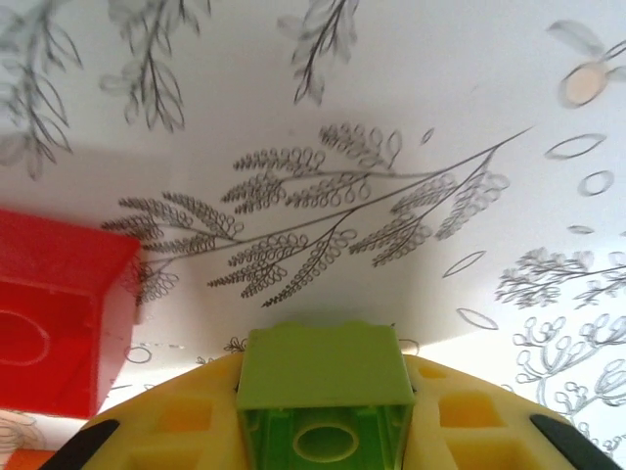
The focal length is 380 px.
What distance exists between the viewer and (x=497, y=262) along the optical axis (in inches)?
3.61

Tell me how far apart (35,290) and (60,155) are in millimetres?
27

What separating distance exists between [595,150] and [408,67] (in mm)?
45

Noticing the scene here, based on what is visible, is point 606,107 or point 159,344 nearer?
point 606,107

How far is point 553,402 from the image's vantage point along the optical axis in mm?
117

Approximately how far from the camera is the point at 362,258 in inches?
3.50

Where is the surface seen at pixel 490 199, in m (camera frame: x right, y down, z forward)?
(0.039, -0.008, 0.084)

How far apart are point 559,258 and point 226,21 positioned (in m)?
0.091

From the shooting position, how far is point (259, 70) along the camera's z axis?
0.228 feet

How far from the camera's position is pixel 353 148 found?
77 mm

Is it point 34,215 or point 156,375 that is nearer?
point 34,215

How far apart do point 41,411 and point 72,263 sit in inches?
1.16

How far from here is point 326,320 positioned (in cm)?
9.6

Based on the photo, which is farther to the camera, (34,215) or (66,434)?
(66,434)

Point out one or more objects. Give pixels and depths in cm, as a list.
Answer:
- light-green plastic brick [323, 367]: 7.3 cm
- floral table [411, 88]: 7.2 cm

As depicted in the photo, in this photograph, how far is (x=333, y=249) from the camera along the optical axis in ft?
0.286

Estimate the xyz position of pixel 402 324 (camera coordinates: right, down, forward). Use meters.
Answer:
(0.022, 0.023, 0.099)

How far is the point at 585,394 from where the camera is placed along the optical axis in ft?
0.380
